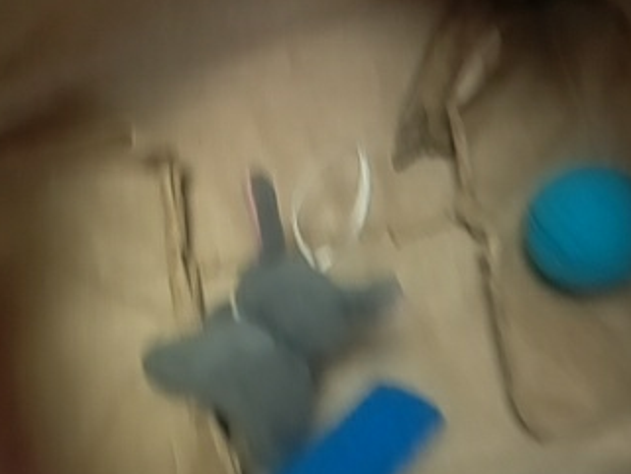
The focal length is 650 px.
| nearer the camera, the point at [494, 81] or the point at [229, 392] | The point at [229, 392] |
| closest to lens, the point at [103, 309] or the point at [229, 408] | The point at [229, 408] |
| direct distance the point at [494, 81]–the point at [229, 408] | 14.9cm |
